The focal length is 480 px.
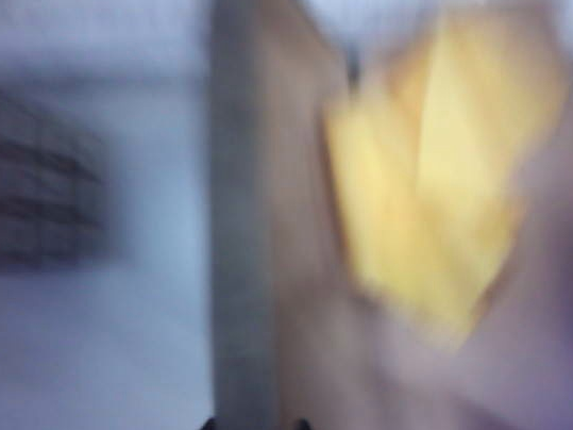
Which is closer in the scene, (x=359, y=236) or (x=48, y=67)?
(x=359, y=236)

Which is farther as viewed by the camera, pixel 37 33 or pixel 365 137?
pixel 37 33

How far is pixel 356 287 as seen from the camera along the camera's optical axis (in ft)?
0.53

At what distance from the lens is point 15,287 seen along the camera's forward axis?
0.653 feet

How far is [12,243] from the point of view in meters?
0.17

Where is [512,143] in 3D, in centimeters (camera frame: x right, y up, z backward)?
(7.4, 2.4, -15.7)

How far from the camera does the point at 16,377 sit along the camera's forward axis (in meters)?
0.20

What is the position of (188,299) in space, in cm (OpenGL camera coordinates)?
(-3.7, -3.2, -18.2)

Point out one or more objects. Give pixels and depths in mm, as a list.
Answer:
- case wall (247, 293): 98 mm
- yellow cloth (445, 187): 156 mm

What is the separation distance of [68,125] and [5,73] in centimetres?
3.5

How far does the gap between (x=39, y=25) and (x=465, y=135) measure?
0.546 feet

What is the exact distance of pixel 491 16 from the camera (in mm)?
156

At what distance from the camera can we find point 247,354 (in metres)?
0.09

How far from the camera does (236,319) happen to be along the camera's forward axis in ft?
0.32

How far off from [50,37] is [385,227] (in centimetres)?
14.9

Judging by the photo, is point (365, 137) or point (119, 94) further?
point (119, 94)

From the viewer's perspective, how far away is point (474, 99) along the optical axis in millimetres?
156

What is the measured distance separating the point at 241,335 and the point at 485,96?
0.11 m
